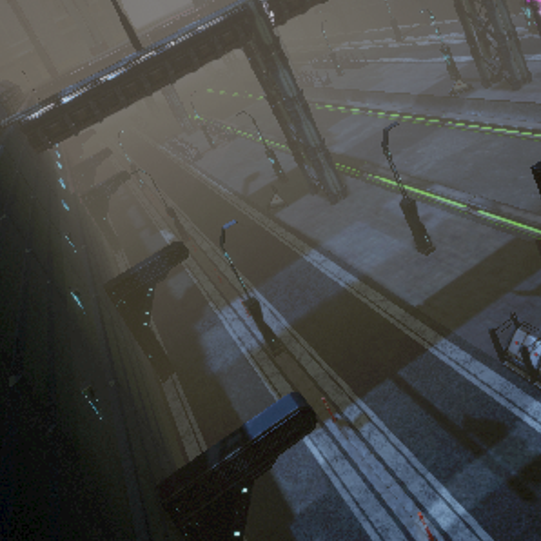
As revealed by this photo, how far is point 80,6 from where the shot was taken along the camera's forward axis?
63.1 metres

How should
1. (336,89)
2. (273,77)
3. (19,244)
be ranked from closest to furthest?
(19,244)
(273,77)
(336,89)

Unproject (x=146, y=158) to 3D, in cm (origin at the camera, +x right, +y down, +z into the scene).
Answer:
(-1388, -1261, 6265)

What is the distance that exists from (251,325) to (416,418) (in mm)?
9474

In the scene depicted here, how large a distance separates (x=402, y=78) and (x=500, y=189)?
843 inches

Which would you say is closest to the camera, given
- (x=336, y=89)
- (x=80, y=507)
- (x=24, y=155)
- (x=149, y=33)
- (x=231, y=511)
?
(x=80, y=507)

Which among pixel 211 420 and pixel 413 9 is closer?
pixel 211 420

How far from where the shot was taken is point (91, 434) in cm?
1126

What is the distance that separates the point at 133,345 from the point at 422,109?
27.1 metres

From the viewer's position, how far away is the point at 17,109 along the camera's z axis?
33.9 m

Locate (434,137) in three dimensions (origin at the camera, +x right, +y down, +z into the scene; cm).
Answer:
(1049, -875, 3691)

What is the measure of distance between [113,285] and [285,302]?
764 centimetres

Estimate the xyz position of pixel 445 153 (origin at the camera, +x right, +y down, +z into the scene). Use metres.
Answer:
(10.34, -7.14, 34.35)

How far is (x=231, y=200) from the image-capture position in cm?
4009

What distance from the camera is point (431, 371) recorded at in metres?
19.6

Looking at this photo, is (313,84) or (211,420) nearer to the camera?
(211,420)

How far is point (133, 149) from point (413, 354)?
187 ft

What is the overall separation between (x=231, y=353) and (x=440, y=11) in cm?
4729

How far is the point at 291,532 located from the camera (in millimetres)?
17236

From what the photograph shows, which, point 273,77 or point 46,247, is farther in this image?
point 273,77

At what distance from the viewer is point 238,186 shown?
42.0 metres

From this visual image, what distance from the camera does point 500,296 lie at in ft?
68.8

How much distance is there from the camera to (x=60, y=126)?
83.5ft
